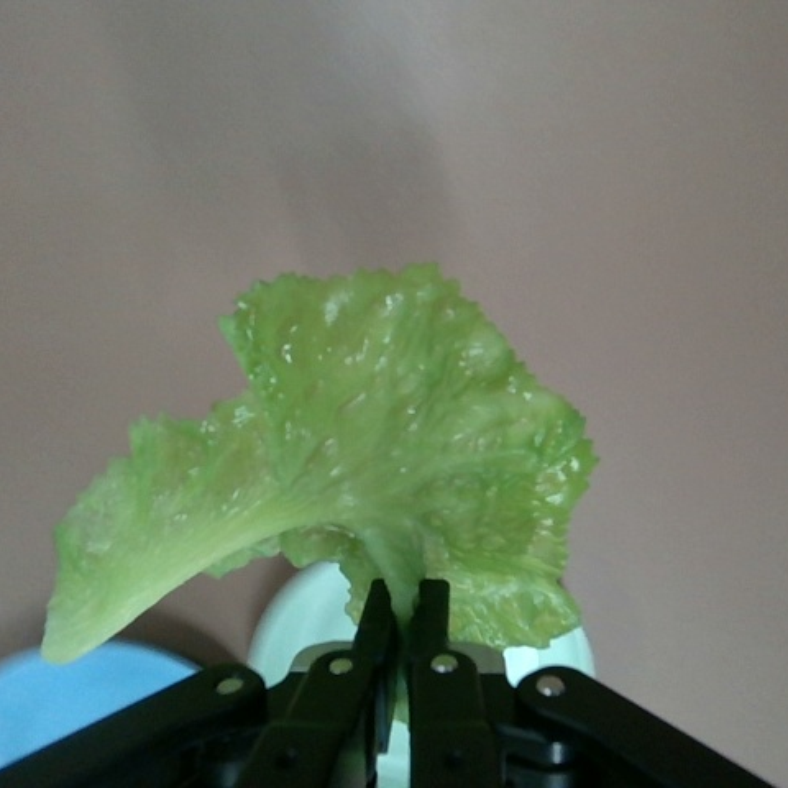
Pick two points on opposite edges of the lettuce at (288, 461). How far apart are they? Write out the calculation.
Real size ≈ 11.6 cm
Opposite edges: (106, 467), (592, 452)
Apparent size = √((592 − 106)² + (467 − 452)²) = 486 px
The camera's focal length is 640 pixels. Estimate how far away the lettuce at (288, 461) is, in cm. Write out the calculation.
Depth = focal length × real size ÷ apparent size = 640 × 11.6 ÷ 486 = 15.3 cm
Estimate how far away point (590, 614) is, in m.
0.396
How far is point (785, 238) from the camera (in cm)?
35.1
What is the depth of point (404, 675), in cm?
14.0
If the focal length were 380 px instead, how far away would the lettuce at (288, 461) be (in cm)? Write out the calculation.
Depth = focal length × real size ÷ apparent size = 380 × 11.6 ÷ 486 = 9.1 cm
